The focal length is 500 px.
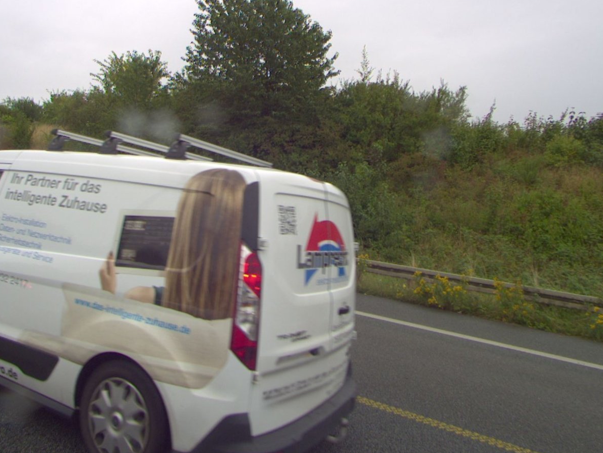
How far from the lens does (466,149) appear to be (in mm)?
20941

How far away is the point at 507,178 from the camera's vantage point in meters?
19.5

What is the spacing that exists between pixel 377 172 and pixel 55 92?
121 feet

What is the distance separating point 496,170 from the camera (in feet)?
66.0

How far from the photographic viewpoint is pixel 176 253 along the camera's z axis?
260 centimetres

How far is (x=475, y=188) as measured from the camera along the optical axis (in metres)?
19.1

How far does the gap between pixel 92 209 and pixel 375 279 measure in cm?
189

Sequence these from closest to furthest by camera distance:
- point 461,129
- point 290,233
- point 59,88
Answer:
point 290,233
point 461,129
point 59,88

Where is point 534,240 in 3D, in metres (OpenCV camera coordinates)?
(6.82, 0.38, 15.76)

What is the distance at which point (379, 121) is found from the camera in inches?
889

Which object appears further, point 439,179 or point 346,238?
point 439,179

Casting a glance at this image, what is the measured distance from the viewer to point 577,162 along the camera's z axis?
19599 mm

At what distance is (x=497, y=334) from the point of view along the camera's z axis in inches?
367

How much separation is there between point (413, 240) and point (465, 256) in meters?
1.72

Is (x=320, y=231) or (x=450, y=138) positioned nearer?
(x=320, y=231)

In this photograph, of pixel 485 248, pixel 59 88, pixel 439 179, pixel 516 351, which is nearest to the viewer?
pixel 516 351

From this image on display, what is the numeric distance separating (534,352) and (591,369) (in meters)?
0.77

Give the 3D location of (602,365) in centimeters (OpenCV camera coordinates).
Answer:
(433, 193, 790)

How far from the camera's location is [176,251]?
8.57ft

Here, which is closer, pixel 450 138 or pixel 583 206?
pixel 583 206

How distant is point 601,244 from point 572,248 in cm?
92

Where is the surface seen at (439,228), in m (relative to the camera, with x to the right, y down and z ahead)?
(4.58, 0.06, 17.52)

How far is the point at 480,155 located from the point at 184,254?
2028cm
